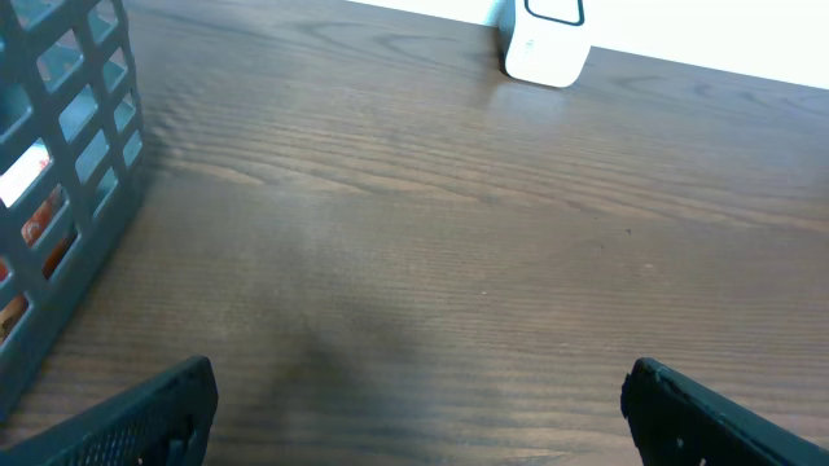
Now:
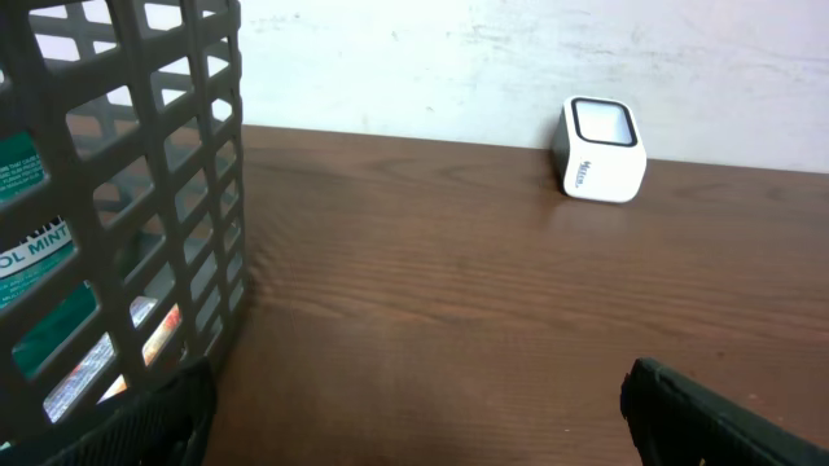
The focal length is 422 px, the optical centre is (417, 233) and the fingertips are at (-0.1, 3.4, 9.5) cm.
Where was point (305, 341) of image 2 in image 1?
[220, 206]
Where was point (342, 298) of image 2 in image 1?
[263, 164]
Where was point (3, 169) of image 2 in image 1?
out of view
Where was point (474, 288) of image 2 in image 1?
[405, 160]
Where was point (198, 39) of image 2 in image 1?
out of view
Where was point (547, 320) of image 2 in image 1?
[475, 194]
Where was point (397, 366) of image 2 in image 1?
[320, 233]
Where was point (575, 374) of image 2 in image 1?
[497, 245]
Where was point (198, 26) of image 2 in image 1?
out of view
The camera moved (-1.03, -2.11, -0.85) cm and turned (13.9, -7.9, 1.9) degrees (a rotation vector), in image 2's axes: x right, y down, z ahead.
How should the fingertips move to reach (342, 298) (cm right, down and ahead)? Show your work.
Match in image 1: (263, 164)
Lens distortion: small
Without the rotation = (263, 164) rotated by (-13.9, 7.9, -1.9) degrees = (327, 272)
Parallax in y = 272 - 298 = -26 px
Pixels from centre = 272 - 233 = 39 px
Depth = (focal length * move down - pixels from centre * move ahead) / parallax = (422 * (-2.11) - 39 * (-0.85)) / (-26) = (-890.42 - (-33.15)) / (-26) = -857.27 / (-26) = 33.0 cm
Right of the camera = (x - centre x) * depth / focal length = (342 - 417) * 33.0 / 422 = -5.9 cm
Down from the camera = (y - centre y) * depth / focal length = (298 - 233) * 33.0 / 422 = 5.1 cm
Offset = (right, down, depth) - fingertips = (-5.9, 5.1, 33.0) - (-0.1, 3.4, 9.5) = (-5.8, 1.7, 23.5) cm
Would closing now pinch that exact spot? no
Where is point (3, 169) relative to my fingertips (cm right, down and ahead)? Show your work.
Match in image 1: out of view, so can't triangulate
Depth by eye ~ 14.5 cm
Right of the camera ~ -14.4 cm
Down from the camera ~ -2.2 cm
Offset = (right, down, depth) - fingertips = (-14.4, -2.2, 14.5) - (-0.1, 3.4, 9.5) = (-14.3, -5.6, 5.0) cm
Would closing now pinch that exact spot? no
